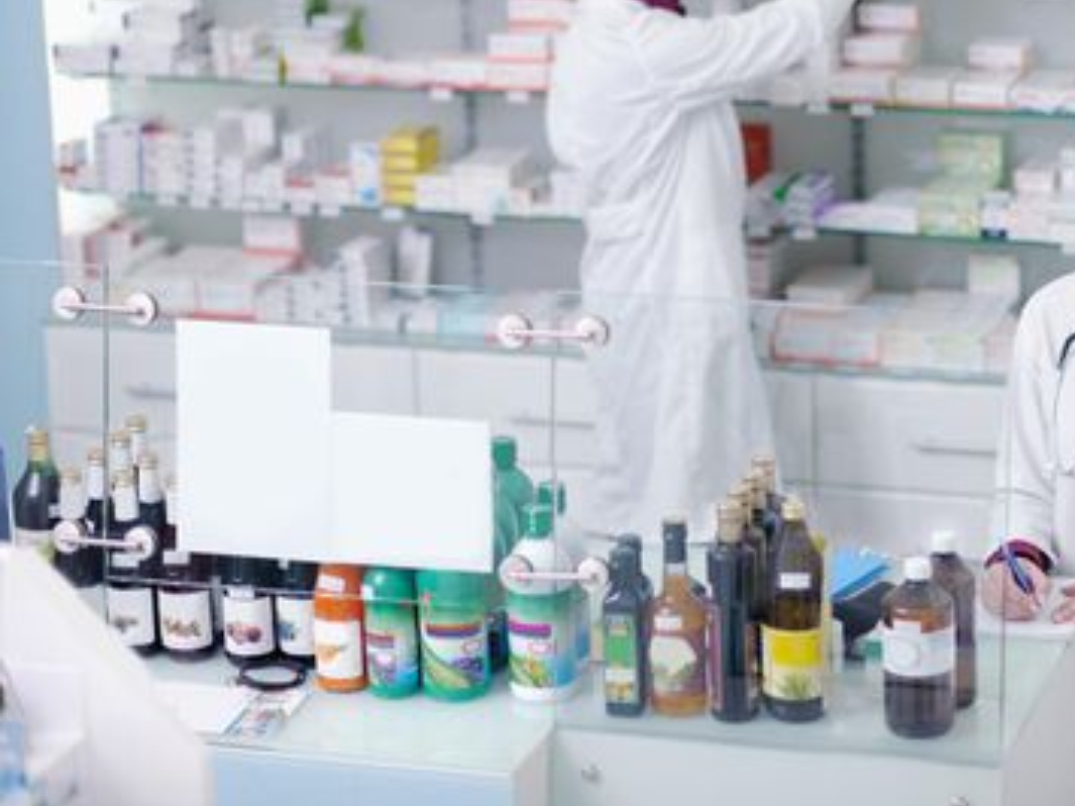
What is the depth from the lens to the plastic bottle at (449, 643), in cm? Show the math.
Edge pixels: (452, 572), (457, 701)
Physical size across the line of sight ≈ 19.3 cm
Size in the image = √((457 − 452)² + (701 − 572)²) = 129 px
Focal length ≈ 2580 px
Depth = focal length × physical size / size in the image = 2580 × 19.3 / 129 = 386.0 cm
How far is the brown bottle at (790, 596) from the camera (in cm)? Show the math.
Edge pixels: (793, 496), (793, 722)
Physical size across the line of sight ≈ 32.3 cm
Size in the image = 722 − 496 = 226 px
Depth = focal length × physical size / size in the image = 2580 × 32.3 / 226 = 368.7 cm
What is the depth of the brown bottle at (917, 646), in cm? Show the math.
Edge pixels: (916, 556), (918, 739)
Physical size across the line of sight ≈ 25.8 cm
Size in the image = √((918 − 916)² + (739 − 556)²) = 183 px
Depth = focal length × physical size / size in the image = 2580 × 25.8 / 183 = 363.7 cm
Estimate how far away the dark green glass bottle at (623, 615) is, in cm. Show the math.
Edge pixels: (629, 535), (623, 716)
Physical size across the line of sight ≈ 26.5 cm
Size in the image = √((629 − 623)² + (716 − 535)²) = 181 px
Depth = focal length × physical size / size in the image = 2580 × 26.5 / 181 = 377.7 cm
